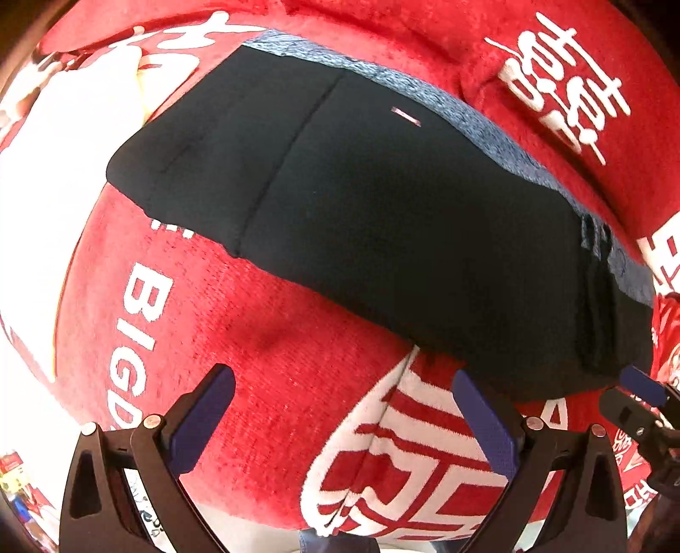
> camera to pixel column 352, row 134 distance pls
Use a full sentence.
The image puts pixel column 352, row 134 at a depth of 6.6 in.
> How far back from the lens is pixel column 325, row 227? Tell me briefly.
Pixel column 325, row 227 sits 6.3 in from the camera.
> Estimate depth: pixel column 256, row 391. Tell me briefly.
The depth of pixel column 256, row 391 is 6.4 in.
